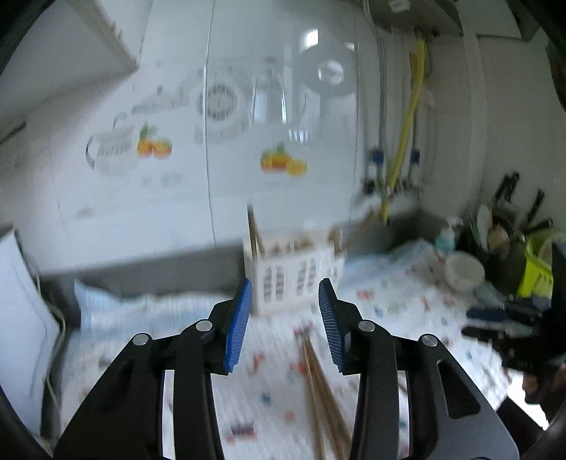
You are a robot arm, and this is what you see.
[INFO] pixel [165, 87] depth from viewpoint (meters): 0.268
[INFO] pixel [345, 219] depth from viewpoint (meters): 0.533
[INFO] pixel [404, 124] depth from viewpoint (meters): 0.431
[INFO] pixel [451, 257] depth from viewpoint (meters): 0.462
